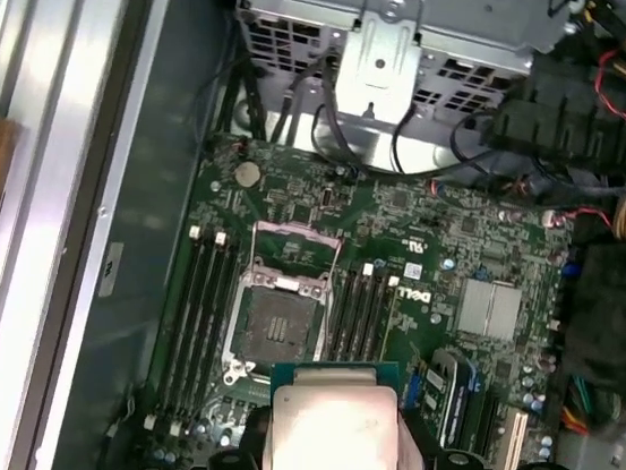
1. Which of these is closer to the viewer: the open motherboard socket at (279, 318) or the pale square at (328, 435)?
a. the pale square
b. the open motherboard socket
a. the pale square
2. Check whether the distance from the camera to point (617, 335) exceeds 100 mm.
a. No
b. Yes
b. Yes
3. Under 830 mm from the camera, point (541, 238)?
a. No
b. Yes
b. Yes
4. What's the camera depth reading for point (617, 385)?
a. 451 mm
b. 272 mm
b. 272 mm
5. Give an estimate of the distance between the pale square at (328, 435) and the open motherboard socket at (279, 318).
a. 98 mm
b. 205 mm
b. 205 mm
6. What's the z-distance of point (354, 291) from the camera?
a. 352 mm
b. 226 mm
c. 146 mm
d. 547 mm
a. 352 mm
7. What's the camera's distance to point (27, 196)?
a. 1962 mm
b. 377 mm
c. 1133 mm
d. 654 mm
b. 377 mm
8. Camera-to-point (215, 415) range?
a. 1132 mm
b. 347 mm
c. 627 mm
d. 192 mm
b. 347 mm
